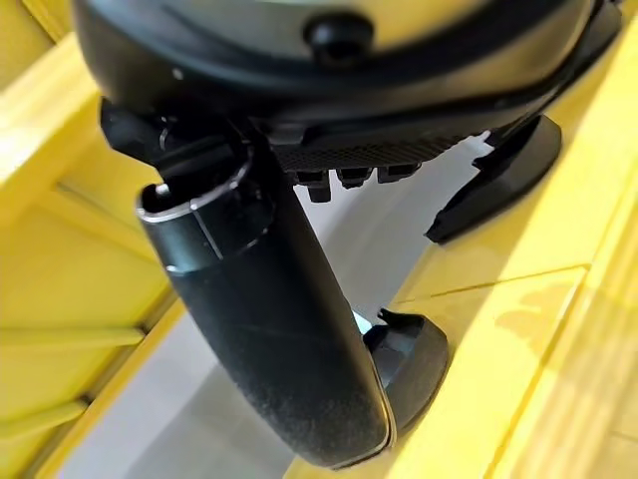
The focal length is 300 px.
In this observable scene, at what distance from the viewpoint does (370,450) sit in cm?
7.5

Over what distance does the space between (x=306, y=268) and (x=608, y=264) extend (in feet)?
0.80

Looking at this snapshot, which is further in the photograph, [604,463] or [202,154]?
[604,463]

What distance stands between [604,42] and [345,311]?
63.4 centimetres

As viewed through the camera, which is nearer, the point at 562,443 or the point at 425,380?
the point at 562,443

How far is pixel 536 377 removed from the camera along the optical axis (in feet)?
0.62

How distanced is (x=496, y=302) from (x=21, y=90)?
397 mm

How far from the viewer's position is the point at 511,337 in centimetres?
22.9

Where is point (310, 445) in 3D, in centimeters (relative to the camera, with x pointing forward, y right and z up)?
(6.8, -0.2, -4.5)

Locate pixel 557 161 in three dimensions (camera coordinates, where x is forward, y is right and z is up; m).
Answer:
(0.356, 0.286, 0.103)

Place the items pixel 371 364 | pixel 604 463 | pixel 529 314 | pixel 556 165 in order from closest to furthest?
pixel 371 364 < pixel 604 463 < pixel 529 314 < pixel 556 165

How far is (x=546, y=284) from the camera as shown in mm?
235

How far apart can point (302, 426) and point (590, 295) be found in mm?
224

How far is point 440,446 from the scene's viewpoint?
0.22 m

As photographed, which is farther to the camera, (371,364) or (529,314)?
(529,314)

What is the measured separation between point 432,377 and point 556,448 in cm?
9.7

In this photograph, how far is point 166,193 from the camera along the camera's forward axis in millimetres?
54

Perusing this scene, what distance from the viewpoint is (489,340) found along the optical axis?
250mm

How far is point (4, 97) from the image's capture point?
18.9cm

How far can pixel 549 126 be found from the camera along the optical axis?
36.6 centimetres

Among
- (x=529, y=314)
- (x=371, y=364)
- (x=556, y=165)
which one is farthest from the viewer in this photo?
(x=556, y=165)

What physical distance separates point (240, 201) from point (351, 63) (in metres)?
0.03

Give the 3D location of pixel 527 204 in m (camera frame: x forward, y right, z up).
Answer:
(0.350, 0.246, 0.051)
